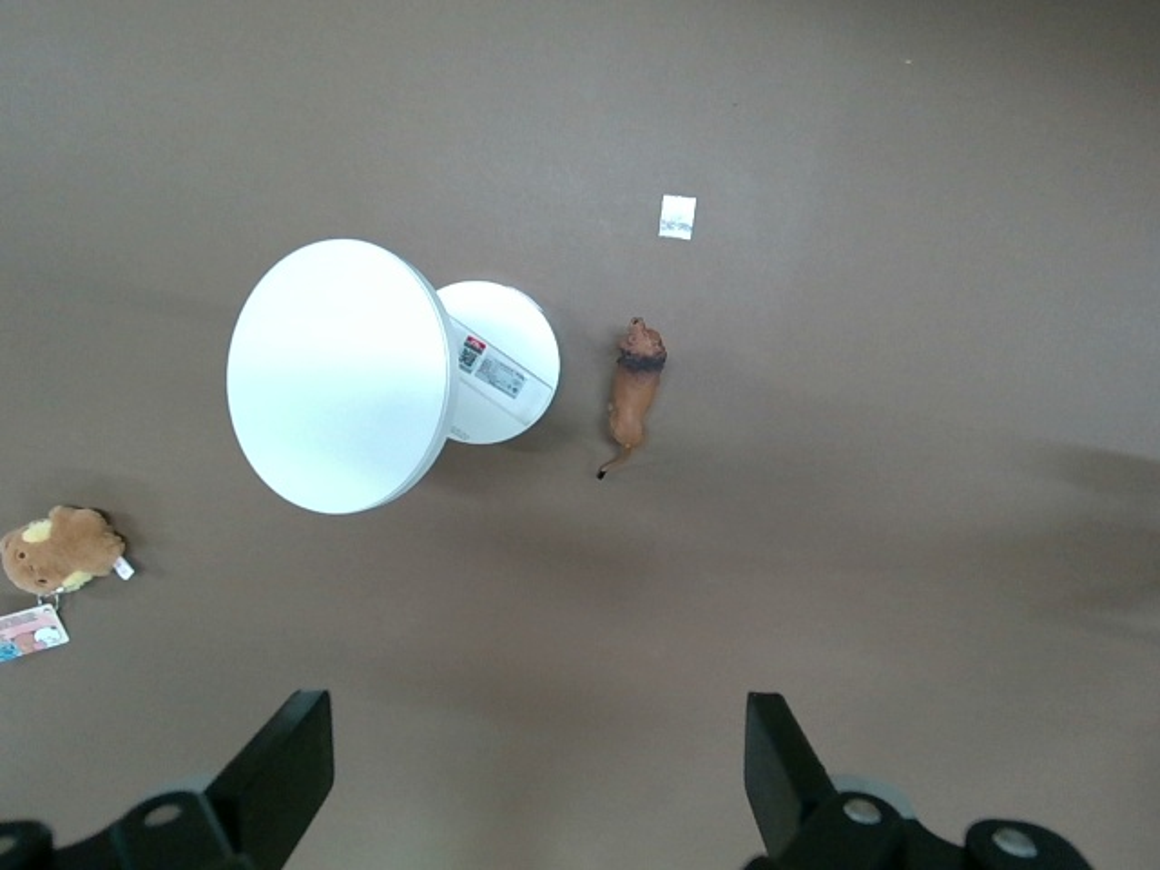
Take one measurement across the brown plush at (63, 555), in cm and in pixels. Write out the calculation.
Real size ≈ 5.9 cm
Endpoints: (45, 518), (79, 586)
Size in pixels = √((79 − 45)² + (586 − 518)²) = 76 px
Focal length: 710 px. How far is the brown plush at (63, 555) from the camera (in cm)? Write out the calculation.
Distance = focal length × real size / size in pixels = 710 × 5.9 / 76 = 55.1 cm
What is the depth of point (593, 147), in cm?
50.5
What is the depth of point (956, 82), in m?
0.497
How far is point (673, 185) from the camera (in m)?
0.511
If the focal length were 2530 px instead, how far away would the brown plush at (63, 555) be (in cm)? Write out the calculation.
Distance = focal length × real size / size in pixels = 2530 × 5.9 / 76 = 196.4 cm
